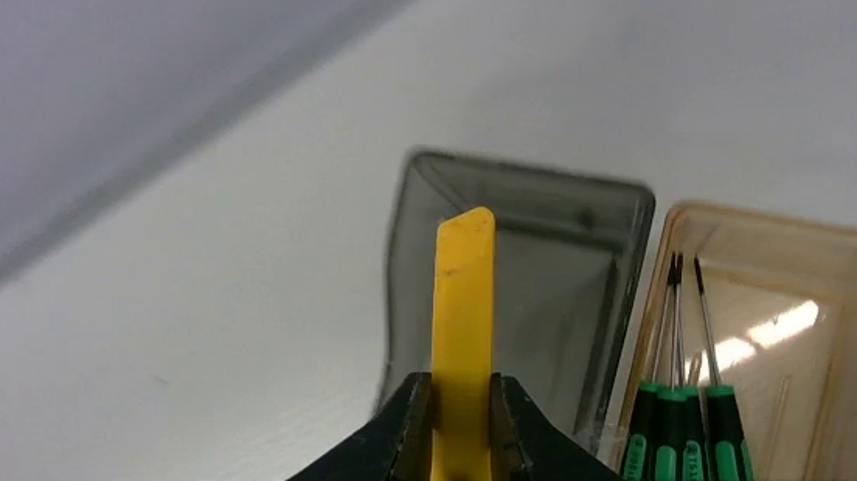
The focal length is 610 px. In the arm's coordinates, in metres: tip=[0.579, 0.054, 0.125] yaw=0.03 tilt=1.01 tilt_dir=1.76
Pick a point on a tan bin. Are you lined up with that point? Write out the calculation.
Tan bin: pixel (854, 321)
Where the gripper would land, going straight down: (460, 388)
Offset right in the picture ≈ 0.120 m
Offset up in the picture ≈ 0.021 m
Picture right, in the arm's axes = (cos(yaw), sin(yaw)) = (cos(0.03), sin(0.03)) = (1.000, 0.030)
Picture up, in the arm's axes = (-sin(yaw), cos(yaw)) = (-0.030, 1.000)
Move = offset right · picture right + offset up · picture up = 0.120 · (1.000, 0.030) + 0.021 · (-0.030, 1.000) = (0.119, 0.025) m
Goal = tip + move = (0.579, 0.054) + (0.119, 0.025) = (0.698, 0.079) m
Distance to move = √(0.119² + 0.025²) = 0.122 m
Lined up (within 0.02 m)? 0.122 ≥ 0.02, so no
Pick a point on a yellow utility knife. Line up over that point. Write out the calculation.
Yellow utility knife: pixel (466, 283)
Where the gripper would land, going straight down: (460, 388)
Offset right in the picture ≈ 0.008 m
Offset up in the picture ≈ 0.022 m
Picture right, in the arm's axes = (cos(yaw), sin(yaw)) = (cos(0.03), sin(0.03)) = (1.000, 0.030)
Picture up, in the arm's axes = (-sin(yaw), cos(yaw)) = (-0.030, 1.000)
Move = offset right · picture right + offset up · picture up = 0.008 · (1.000, 0.030) + 0.022 · (-0.030, 1.000) = (0.007, 0.022) m
Goal = tip + move = (0.579, 0.054) + (0.007, 0.022) = (0.586, 0.076) m
Distance to move = √(0.007² + 0.022²) = 0.023 m
Lined up to begin with (within 0.02 m)? 0.023 ≥ 0.02, so no
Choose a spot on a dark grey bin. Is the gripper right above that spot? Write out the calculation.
Dark grey bin: pixel (582, 259)
Where the gripper would land, going straight down: (460, 388)
Offset right in the picture ≈ 0.024 m
Offset up in the picture ≈ 0.050 m
Picture right, in the arm's axes = (cos(yaw), sin(yaw)) = (cos(0.03), sin(0.03)) = (1.000, 0.030)
Picture up, in the arm's axes = (-sin(yaw), cos(yaw)) = (-0.030, 1.000)
Move = offset right · picture right + offset up · picture up = 0.024 · (1.000, 0.030) + 0.050 · (-0.030, 1.000) = (0.022, 0.051) m
Goal = tip + move = (0.579, 0.054) + (0.022, 0.051) = (0.601, 0.105) m
Distance to move = √(0.022² + 0.051²) = 0.056 m
Lined up (within 0.02 m)? 0.056 ≥ 0.02, so no
